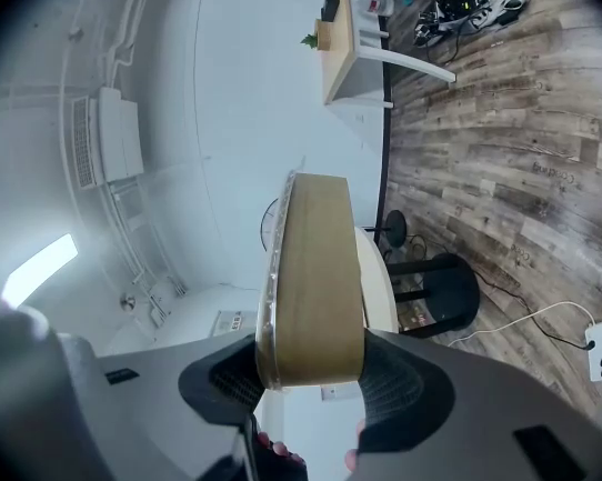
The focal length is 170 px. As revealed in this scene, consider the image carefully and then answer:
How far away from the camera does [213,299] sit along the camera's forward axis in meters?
2.228

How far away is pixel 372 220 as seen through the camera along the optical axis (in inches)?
80.75

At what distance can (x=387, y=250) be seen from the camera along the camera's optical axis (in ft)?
6.361

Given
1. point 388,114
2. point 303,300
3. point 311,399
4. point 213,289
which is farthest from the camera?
point 213,289

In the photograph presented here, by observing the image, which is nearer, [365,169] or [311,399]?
[311,399]

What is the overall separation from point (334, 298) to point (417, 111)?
181.4 cm

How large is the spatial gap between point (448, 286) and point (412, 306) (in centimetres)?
54.8

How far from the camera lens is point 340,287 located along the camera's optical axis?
91 millimetres

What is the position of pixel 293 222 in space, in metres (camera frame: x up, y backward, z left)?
(0.011, -0.106, 0.005)

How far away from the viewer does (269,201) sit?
1.960 metres

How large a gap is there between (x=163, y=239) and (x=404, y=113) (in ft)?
10.997

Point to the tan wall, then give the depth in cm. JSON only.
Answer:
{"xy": [311, 283], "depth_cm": 9.1}

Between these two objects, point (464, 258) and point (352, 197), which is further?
point (352, 197)

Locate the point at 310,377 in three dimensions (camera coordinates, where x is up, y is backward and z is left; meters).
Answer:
(-0.069, -0.070, -0.004)

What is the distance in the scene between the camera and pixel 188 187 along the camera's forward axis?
1848 millimetres

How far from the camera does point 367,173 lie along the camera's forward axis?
181.0cm

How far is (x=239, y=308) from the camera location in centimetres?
208.7

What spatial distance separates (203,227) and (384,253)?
2.393 meters
